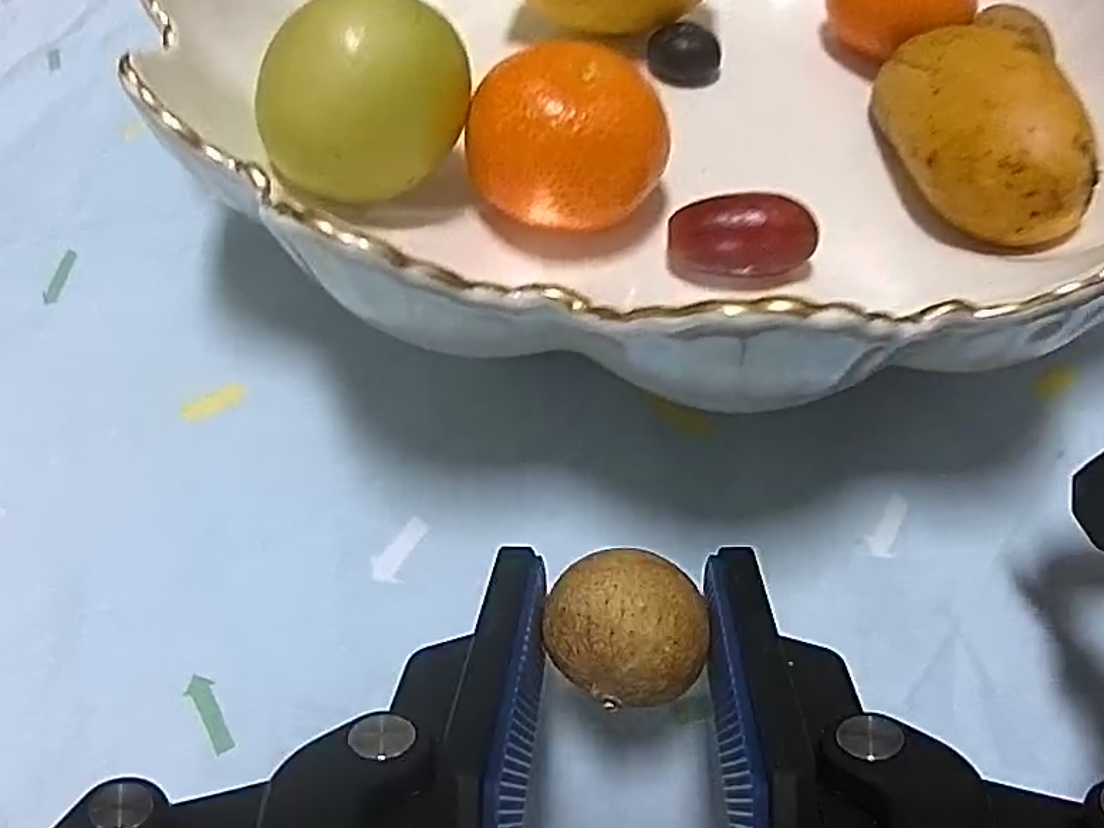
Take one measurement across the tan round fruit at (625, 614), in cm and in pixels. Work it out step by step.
Physical size ≈ 2.1 cm
Edge pixels: (625, 548), (625, 705)
Apparent size = 705 - 548 = 157 px
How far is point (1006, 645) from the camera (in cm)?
15.1
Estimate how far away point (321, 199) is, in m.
0.179
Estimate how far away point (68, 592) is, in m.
0.143
